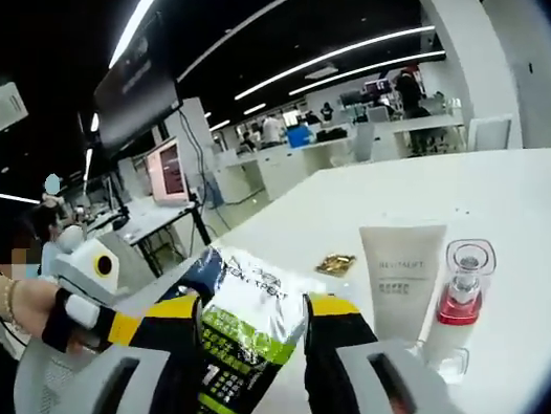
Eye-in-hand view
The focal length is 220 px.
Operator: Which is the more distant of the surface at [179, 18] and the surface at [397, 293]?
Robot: The surface at [179, 18]
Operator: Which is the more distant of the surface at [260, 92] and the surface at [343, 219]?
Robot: The surface at [260, 92]
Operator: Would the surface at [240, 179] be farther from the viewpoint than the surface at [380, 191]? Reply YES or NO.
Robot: YES
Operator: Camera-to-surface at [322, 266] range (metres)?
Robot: 0.424 m
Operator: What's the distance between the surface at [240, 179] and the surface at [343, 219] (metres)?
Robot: 3.460 m
